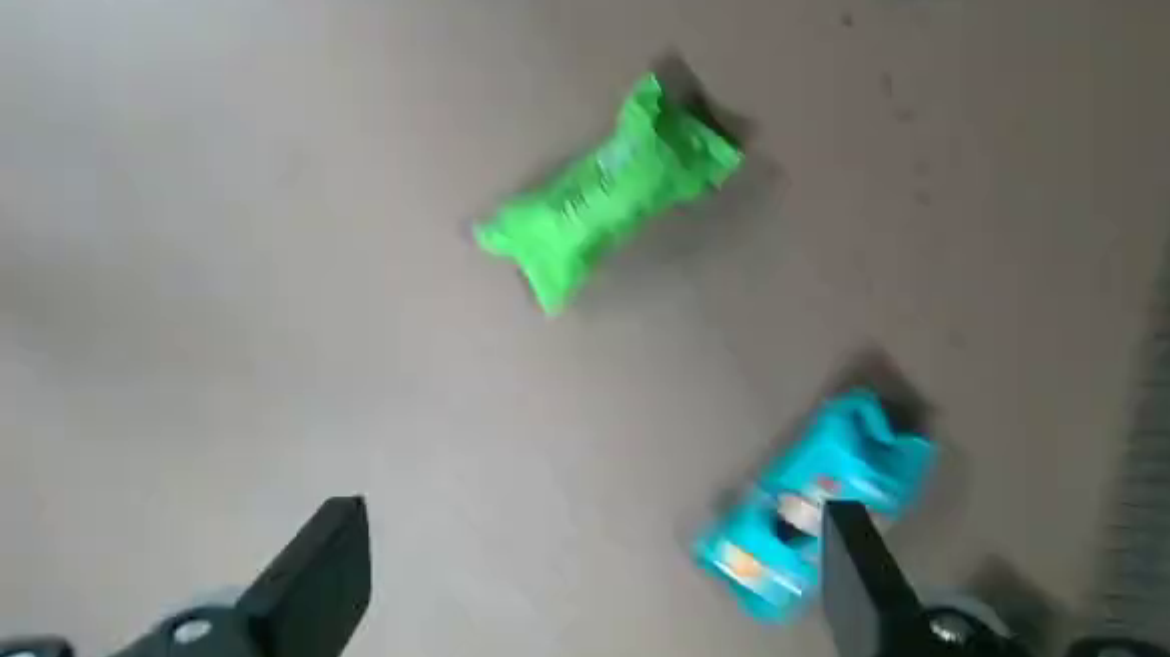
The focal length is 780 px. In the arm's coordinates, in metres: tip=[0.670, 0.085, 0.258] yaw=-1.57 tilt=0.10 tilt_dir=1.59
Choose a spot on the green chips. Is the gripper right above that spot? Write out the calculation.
Green chips: pixel (608, 189)
Where the gripper would land: (677, 284)
Error right in the picture ≈ -0.028 m
Error up in the picture ≈ 0.052 m
Picture right, in the arm's axes = (cos(yaw), sin(yaw)) = (cos(-1.57), sin(-1.57)) = (0.001, -1.000)
Picture up, in the arm's axes = (-sin(yaw), cos(yaw)) = (1.000, 0.001)
Move = error right × picture right + error up × picture up = -0.028 × (0.001, -1.000) + 0.052 × (1.000, 0.001) = (0.052, 0.028) m
Goal = tip + move = (0.670, 0.085) + (0.052, 0.028) = (0.722, 0.113) m
Distance to move = √(0.052² + 0.028²) = 0.059 m
Lined up (within 0.02 m)? 0.059 ≥ 0.02, so no
